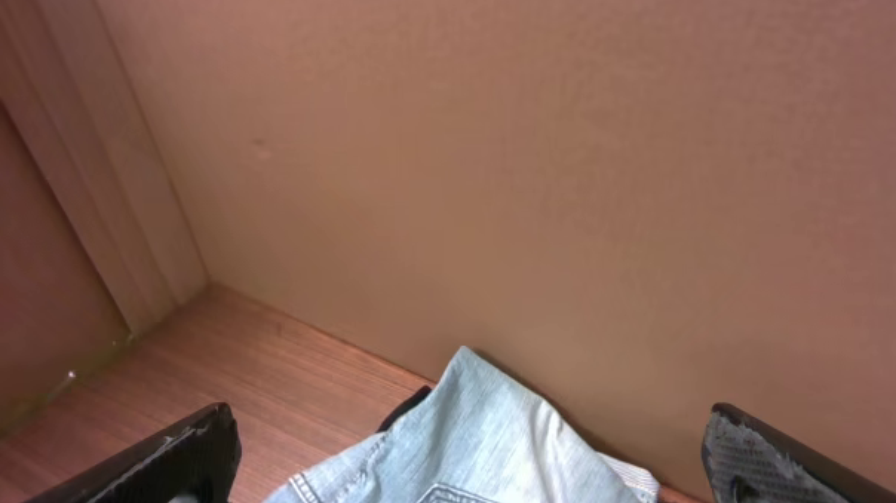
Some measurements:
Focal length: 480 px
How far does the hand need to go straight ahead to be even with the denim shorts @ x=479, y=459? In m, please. ~0.208 m.
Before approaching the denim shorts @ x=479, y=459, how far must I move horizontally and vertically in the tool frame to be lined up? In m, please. Right 0.004 m, down 0.246 m.
